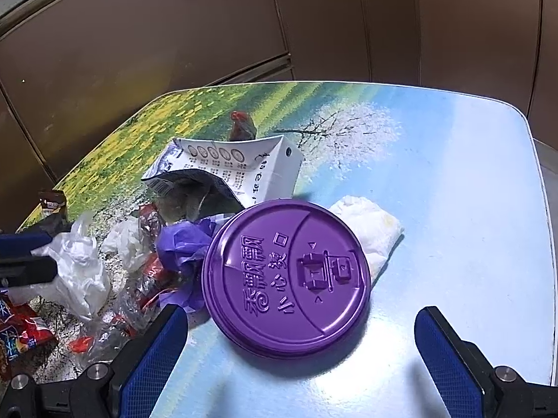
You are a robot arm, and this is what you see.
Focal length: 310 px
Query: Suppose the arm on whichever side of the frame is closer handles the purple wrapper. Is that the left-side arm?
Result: Yes
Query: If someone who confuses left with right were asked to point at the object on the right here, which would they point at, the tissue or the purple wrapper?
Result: The purple wrapper
